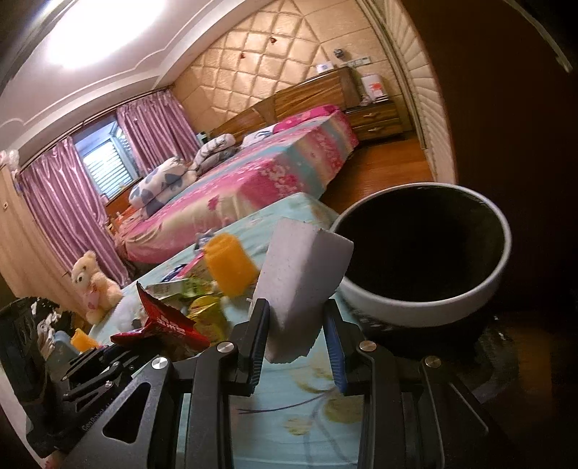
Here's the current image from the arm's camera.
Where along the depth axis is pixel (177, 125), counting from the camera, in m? approx. 2.523 meters
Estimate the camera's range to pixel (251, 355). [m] approx. 0.075 meters
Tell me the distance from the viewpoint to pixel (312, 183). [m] approx. 1.090 meters
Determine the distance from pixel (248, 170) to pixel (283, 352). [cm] approx. 86.5 centimeters
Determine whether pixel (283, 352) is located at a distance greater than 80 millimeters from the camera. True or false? true
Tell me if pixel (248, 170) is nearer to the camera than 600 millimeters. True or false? false
